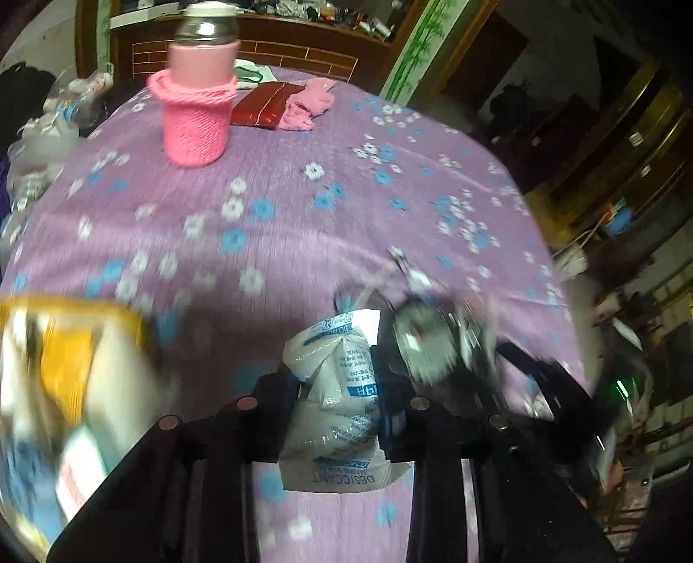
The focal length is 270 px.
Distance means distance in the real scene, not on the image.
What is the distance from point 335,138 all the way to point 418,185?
0.14 meters

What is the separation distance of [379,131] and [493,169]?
1.101ft

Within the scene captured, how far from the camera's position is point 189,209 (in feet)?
0.75

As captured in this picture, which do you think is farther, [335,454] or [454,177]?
[454,177]

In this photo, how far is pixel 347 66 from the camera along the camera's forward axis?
79.3cm

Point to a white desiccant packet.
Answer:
[334, 424]

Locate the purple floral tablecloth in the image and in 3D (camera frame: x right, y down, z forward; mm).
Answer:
[281, 208], at (-53, -78, 266)

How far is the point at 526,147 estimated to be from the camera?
6.727 ft

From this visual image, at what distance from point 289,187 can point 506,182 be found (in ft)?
1.86

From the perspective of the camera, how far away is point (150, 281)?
187 millimetres

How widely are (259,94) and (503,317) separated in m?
0.48

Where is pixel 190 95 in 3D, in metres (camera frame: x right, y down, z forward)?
(-0.128, -0.170, 0.171)

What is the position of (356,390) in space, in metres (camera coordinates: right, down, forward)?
(0.009, 0.039, 0.092)

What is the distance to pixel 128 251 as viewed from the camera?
18.7 centimetres

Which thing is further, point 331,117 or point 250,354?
point 331,117

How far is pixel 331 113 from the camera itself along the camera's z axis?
388 mm

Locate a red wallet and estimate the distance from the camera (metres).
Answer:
[260,108], 0.313 metres

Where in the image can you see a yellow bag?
(65, 359)

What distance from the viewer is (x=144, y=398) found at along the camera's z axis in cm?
11.4

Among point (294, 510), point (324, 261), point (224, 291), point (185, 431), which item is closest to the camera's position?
point (185, 431)

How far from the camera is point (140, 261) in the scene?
0.19m
